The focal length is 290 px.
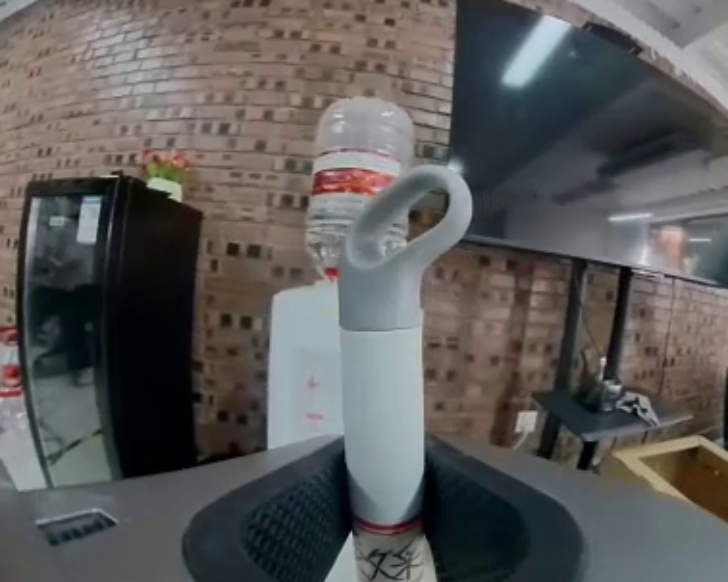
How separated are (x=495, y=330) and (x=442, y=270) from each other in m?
0.319

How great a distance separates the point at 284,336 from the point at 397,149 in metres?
0.491

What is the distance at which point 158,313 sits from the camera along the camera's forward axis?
78.3 centimetres

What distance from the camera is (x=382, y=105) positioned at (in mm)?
625

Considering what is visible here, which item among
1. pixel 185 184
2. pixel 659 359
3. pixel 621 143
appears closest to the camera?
pixel 621 143

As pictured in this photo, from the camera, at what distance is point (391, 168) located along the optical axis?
0.627m

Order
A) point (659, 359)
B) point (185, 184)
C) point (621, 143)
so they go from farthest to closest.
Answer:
point (659, 359)
point (185, 184)
point (621, 143)

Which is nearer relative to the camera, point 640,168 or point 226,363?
point 640,168

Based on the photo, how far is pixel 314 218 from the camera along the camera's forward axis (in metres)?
0.675

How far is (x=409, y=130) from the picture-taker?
0.661 meters

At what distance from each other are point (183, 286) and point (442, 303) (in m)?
0.895

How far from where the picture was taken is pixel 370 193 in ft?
2.029

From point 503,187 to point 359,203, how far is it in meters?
0.336

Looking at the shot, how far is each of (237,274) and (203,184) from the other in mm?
360

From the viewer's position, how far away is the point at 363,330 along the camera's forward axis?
77 millimetres

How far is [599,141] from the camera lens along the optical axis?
58.9 centimetres

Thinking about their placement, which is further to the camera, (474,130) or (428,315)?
(428,315)

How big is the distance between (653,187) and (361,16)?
126.1cm

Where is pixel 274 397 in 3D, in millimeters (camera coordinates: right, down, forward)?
(-193, 227, 596)

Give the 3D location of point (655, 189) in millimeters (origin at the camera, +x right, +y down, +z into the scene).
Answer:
(860, -301, 595)

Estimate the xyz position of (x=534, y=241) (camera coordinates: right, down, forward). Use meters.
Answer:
(0.401, -0.116, 0.614)

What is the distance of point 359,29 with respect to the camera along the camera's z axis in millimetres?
941
